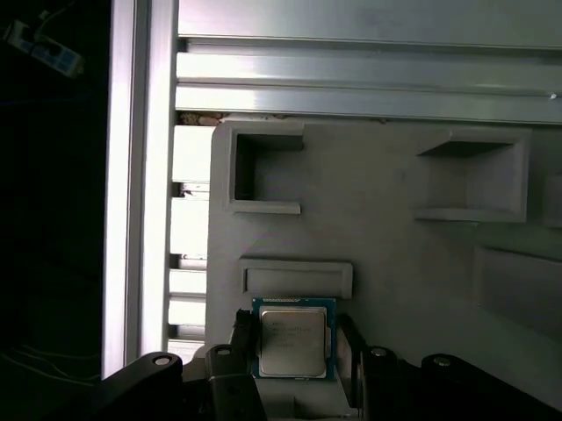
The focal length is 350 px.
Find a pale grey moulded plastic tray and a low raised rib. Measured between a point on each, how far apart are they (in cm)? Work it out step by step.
Pale grey moulded plastic tray: pixel (395, 253), depth ≈ 18.3 cm
Low raised rib: pixel (297, 279), depth ≈ 17.6 cm
Offset in the image plane ≈ 5.3 cm
Depth offset = 18.3 - 17.6 = 0.7 cm
Distance = √(offset in the image plane² + depth offset²) = √(5.3² + 0.7²) = 5.3 cm
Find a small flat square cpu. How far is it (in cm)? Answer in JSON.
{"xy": [293, 339], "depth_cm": 15.5}
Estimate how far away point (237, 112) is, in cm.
19.3
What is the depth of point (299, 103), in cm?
19.0
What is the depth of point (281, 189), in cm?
18.4
